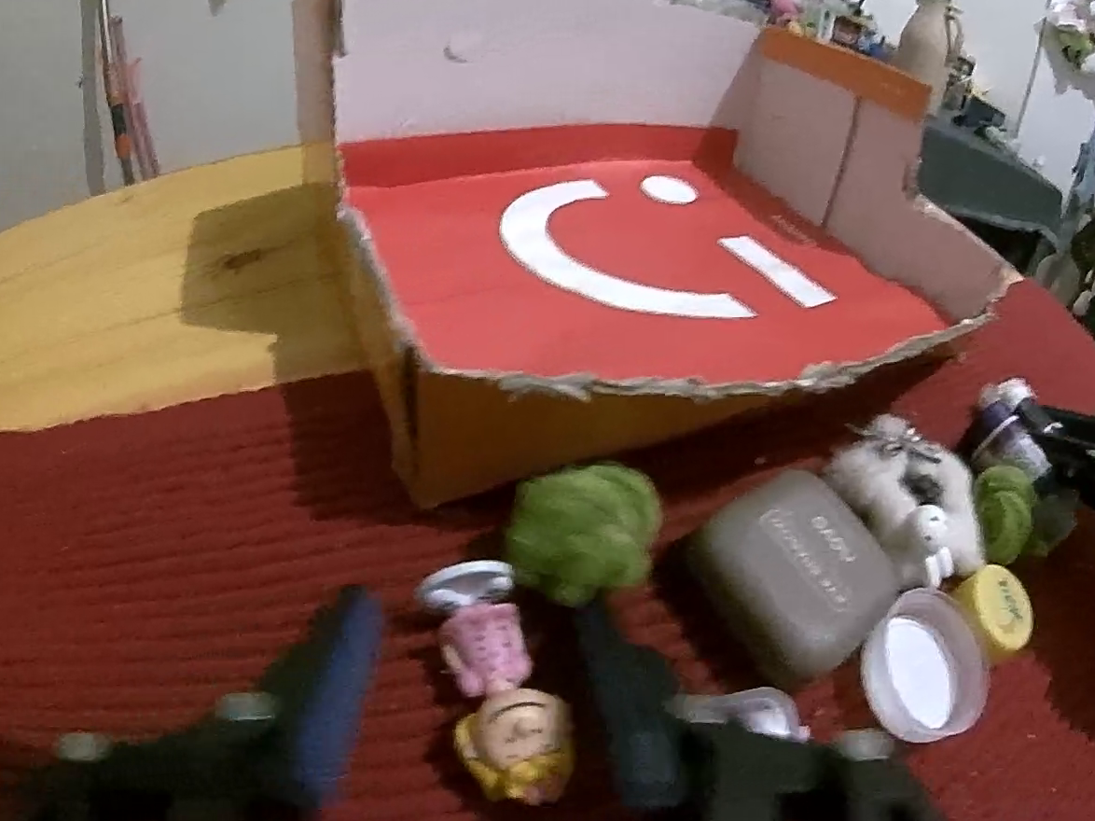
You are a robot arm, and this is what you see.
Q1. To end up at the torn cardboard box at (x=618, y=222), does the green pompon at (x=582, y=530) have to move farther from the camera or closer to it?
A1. Farther

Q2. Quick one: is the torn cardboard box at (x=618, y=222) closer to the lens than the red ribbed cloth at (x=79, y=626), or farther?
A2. Farther

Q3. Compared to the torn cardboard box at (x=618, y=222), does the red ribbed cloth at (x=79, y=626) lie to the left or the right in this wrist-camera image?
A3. Left

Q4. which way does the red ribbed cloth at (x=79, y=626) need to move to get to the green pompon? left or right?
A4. Right

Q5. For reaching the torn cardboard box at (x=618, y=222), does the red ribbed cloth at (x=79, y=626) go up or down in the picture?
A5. Up

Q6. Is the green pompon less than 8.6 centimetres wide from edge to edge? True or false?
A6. True

